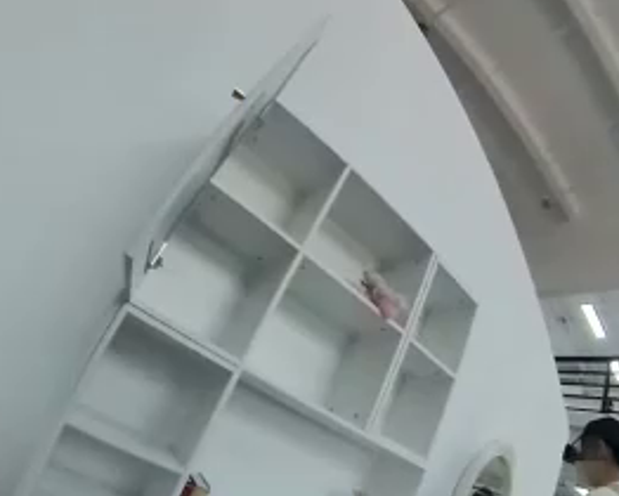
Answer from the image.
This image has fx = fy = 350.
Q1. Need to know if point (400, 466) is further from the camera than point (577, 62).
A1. no

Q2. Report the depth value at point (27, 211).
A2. ~0.78 m

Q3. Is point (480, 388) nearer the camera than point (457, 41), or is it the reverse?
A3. point (480, 388)

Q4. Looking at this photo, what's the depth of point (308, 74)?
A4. ~1.38 m

